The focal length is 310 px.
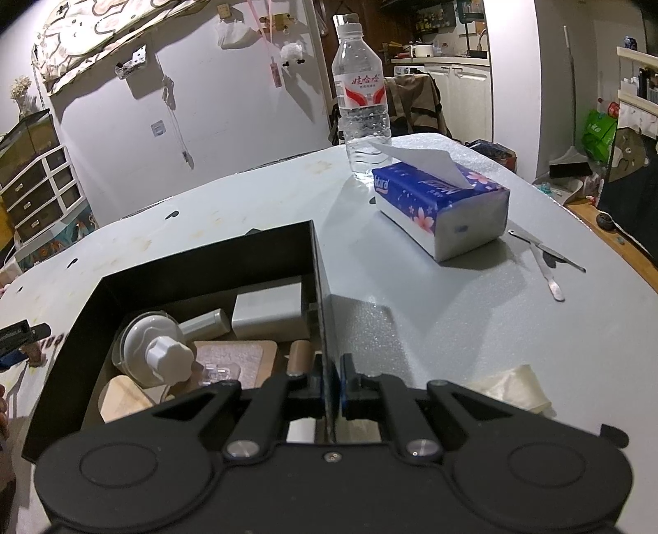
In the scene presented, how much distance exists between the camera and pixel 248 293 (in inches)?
8.44

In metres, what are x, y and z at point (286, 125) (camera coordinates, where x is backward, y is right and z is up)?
(-1.036, -0.185, 0.602)

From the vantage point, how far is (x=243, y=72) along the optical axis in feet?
2.863

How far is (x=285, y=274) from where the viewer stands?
0.223m

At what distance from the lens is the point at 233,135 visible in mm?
1015

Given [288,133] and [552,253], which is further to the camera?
[288,133]

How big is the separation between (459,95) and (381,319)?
210.4cm

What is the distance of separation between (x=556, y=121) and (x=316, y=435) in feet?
5.587

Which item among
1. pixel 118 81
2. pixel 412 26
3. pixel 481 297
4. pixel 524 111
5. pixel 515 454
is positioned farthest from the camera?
pixel 412 26

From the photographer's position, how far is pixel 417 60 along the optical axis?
1.972m

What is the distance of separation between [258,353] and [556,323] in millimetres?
208

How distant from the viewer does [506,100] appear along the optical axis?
1.264 metres

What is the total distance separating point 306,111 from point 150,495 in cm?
120.2

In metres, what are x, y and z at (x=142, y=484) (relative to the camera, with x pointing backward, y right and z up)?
(-0.038, -0.034, -0.035)

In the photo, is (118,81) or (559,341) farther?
(118,81)

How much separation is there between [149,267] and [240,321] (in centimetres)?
9.2

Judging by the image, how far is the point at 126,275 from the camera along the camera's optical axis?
0.208 meters

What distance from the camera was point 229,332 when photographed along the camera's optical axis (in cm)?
21.8

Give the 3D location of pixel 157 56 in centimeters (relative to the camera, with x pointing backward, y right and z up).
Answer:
(-73.6, -64.8, 83.1)

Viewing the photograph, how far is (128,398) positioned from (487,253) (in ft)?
1.000

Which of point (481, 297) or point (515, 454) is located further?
point (481, 297)

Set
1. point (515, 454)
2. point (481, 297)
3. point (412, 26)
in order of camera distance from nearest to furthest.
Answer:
point (515, 454), point (481, 297), point (412, 26)

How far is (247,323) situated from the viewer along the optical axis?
0.638ft
